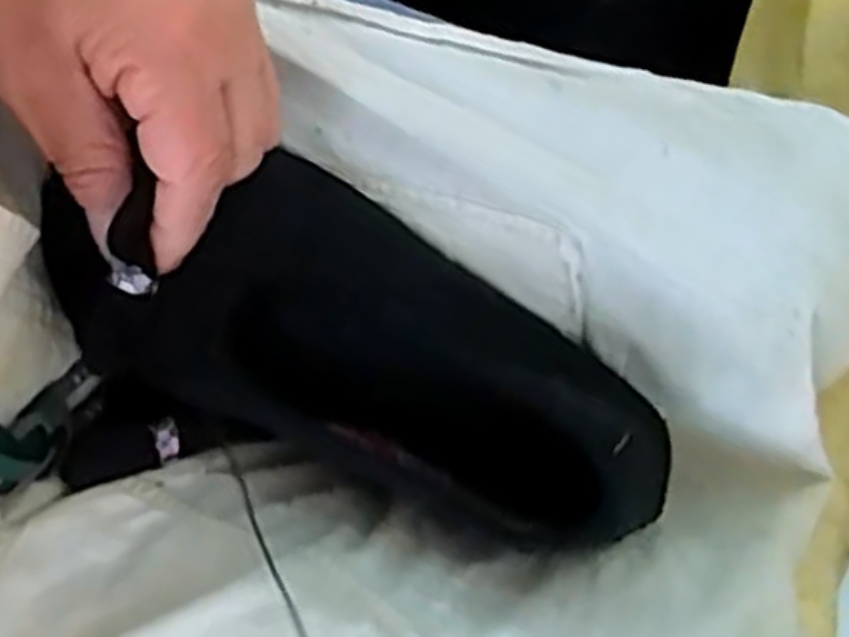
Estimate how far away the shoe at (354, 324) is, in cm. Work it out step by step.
Opposite edges: (41, 197), (672, 463)
Physical span across the line of sight: about 22.7 cm
Apparent span = sqrt((672 - 41)^2 + (463 - 197)^2) = 685 px
Focal length: about 1050 px
Distance = focal length * physical span / apparent span = 1050 * 22.7 / 685 = 34.8 cm
